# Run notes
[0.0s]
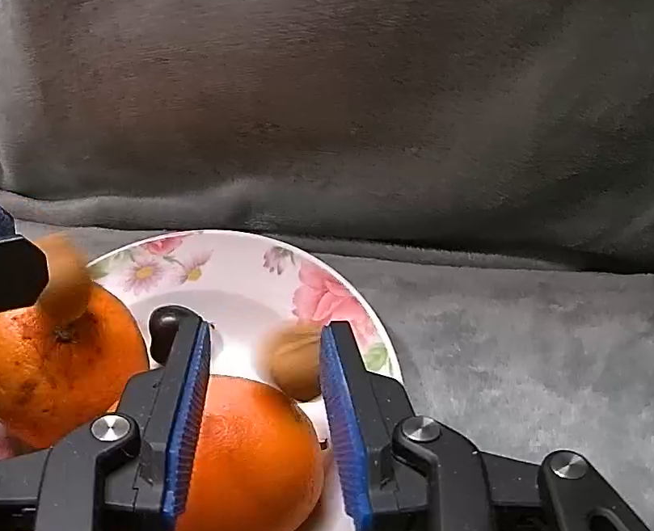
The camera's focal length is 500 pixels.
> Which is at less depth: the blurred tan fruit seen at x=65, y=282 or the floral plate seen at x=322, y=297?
the blurred tan fruit
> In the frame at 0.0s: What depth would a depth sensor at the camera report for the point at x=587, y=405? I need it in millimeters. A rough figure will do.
181 mm
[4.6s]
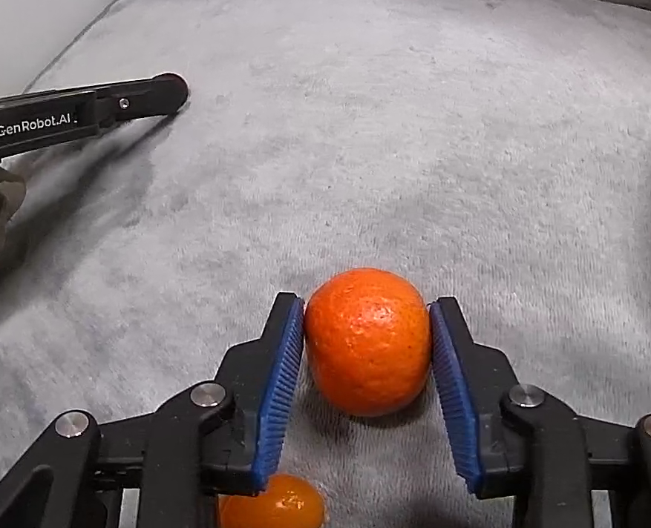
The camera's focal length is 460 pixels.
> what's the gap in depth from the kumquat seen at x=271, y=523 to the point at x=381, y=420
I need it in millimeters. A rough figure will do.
23 mm
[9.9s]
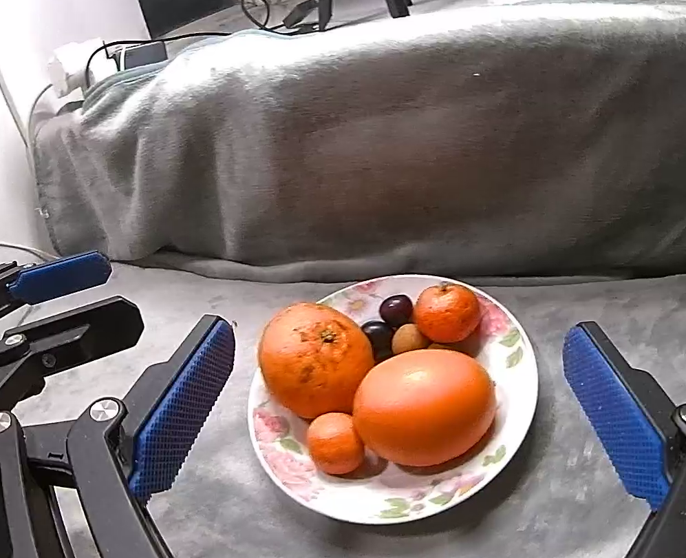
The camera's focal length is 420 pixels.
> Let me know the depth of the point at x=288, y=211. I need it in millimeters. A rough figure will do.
336 mm
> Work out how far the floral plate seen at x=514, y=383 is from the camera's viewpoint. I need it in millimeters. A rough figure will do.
228 mm
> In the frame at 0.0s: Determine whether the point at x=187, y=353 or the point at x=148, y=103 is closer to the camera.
the point at x=187, y=353
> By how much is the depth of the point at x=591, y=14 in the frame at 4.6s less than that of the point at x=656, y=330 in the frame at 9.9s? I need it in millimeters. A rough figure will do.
52 mm
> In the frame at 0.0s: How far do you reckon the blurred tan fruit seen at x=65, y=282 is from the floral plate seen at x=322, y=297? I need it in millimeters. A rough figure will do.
100 mm
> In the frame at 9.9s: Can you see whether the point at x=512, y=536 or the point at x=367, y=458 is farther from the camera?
the point at x=367, y=458
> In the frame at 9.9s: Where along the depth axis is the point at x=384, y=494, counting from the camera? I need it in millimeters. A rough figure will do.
210 mm
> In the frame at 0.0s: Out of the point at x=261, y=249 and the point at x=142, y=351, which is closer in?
the point at x=142, y=351
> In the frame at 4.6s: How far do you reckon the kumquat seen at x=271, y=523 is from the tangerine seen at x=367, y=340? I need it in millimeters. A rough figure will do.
56 mm
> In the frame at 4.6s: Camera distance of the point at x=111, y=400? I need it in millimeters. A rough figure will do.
156 mm
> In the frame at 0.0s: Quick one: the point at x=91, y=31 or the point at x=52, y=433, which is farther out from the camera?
the point at x=91, y=31
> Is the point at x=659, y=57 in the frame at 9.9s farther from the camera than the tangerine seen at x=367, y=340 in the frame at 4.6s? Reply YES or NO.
YES
